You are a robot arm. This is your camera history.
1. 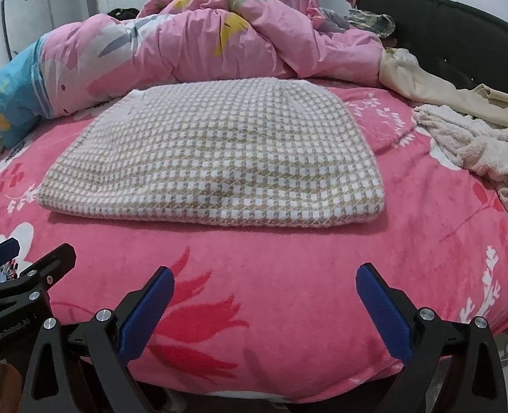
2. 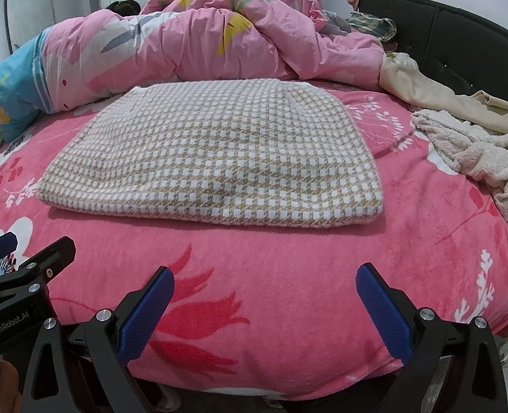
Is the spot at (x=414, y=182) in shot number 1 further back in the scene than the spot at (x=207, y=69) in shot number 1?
No.
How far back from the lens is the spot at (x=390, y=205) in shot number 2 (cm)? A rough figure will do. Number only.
24
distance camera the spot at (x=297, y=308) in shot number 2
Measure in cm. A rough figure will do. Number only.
18
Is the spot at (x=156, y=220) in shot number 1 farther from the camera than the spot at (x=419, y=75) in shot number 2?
No.
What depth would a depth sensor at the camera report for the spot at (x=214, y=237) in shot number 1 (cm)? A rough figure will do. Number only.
22
